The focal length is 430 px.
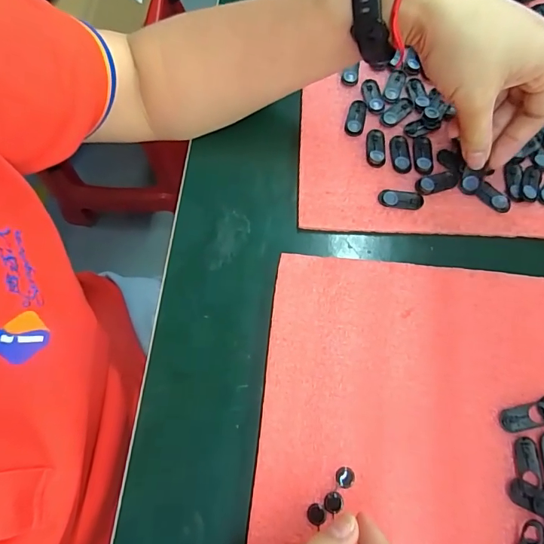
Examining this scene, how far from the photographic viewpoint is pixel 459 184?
309 millimetres

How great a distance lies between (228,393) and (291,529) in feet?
0.275

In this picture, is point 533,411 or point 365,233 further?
point 365,233

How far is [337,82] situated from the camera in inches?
13.48

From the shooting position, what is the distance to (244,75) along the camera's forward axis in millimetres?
275

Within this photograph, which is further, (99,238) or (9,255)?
(99,238)

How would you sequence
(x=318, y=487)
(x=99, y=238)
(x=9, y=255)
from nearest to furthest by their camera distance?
(x=9, y=255) → (x=318, y=487) → (x=99, y=238)

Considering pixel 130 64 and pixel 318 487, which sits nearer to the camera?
pixel 318 487

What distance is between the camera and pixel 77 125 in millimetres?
254

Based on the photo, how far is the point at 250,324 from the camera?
291 mm

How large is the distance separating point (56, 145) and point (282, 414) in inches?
8.17

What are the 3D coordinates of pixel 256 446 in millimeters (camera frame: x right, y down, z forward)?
(-8, 104, 263)

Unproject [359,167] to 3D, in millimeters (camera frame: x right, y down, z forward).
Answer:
(66, -79, 319)

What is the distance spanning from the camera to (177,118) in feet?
1.001

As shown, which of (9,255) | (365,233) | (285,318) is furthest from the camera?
(365,233)

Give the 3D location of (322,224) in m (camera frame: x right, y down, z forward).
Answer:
(0.037, -0.035, 0.305)

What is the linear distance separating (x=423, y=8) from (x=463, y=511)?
282mm

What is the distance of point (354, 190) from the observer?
1.023 ft

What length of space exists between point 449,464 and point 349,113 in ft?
0.835

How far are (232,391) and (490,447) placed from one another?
0.530ft

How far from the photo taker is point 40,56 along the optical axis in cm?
22.6

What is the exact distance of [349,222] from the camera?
304 millimetres

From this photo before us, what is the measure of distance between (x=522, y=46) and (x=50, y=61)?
0.839 feet
